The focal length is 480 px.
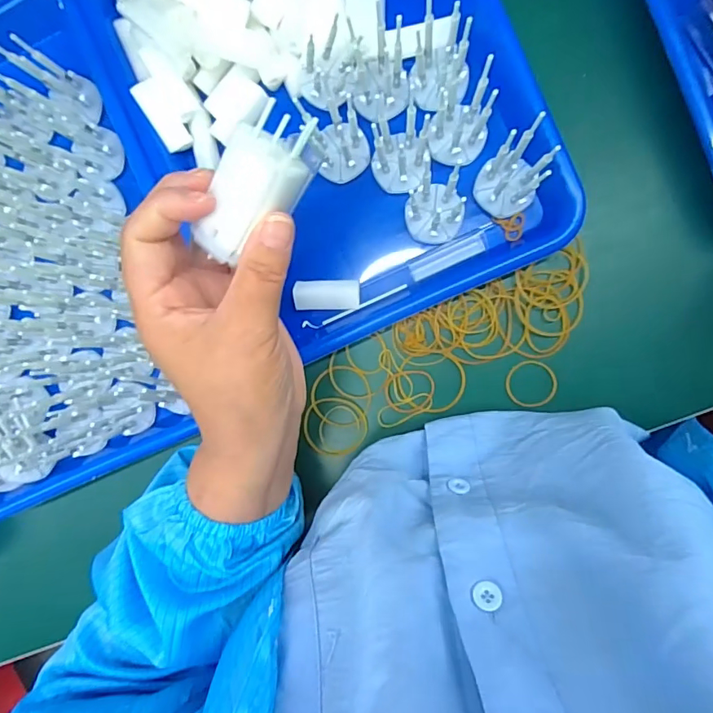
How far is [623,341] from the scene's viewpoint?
33.2 cm

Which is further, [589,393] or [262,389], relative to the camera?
[589,393]

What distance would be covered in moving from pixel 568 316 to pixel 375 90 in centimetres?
20.1

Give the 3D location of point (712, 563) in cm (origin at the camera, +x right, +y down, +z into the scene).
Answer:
(13.4, 7.8, 18.0)

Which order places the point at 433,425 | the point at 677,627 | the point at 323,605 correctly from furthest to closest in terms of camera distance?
the point at 433,425
the point at 323,605
the point at 677,627

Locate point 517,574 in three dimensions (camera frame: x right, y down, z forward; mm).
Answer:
(72, 97, 214)

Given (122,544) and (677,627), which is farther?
(122,544)

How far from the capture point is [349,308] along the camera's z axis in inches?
13.38

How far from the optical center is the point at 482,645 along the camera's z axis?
0.628ft

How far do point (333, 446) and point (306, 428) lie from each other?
24mm

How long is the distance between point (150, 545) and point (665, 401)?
0.341 meters

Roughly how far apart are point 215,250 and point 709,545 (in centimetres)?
24.2

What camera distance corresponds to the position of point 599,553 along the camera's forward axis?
200 millimetres

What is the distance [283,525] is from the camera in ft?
0.971

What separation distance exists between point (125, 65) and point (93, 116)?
0.046 metres

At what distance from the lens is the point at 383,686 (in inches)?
6.95

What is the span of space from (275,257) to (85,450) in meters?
0.234

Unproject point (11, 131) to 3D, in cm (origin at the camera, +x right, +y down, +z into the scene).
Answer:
(-24.7, -16.2, 34.5)

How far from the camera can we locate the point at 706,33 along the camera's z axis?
306 mm

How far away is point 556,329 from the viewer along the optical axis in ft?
1.088

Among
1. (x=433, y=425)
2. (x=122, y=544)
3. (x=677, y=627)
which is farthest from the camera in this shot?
(x=433, y=425)

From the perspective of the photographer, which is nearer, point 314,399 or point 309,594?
point 309,594

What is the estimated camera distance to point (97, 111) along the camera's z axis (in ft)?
1.160
